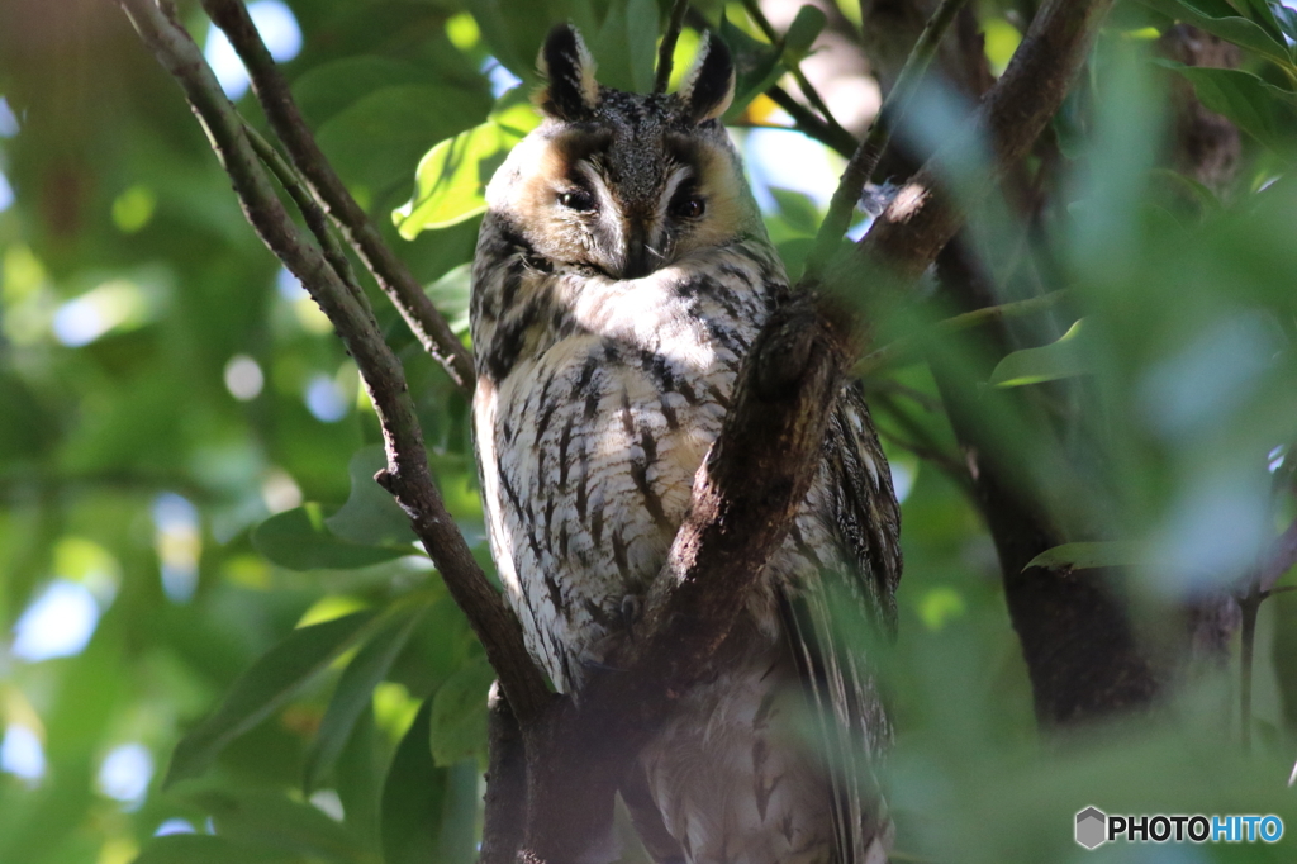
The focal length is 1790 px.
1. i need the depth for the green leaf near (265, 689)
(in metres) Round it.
About 0.65 metres
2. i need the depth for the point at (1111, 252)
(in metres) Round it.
About 0.36 metres
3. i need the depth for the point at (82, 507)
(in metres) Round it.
About 0.91 metres
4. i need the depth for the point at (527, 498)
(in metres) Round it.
About 0.61 metres
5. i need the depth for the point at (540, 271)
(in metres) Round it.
About 0.67 metres
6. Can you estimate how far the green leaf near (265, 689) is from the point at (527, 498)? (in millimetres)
About 129 millimetres
